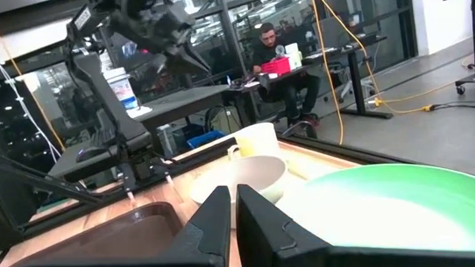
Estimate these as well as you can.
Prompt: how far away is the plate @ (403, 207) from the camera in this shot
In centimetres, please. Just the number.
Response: 37.8

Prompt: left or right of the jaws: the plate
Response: right

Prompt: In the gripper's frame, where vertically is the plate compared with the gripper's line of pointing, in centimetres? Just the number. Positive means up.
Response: -15.2

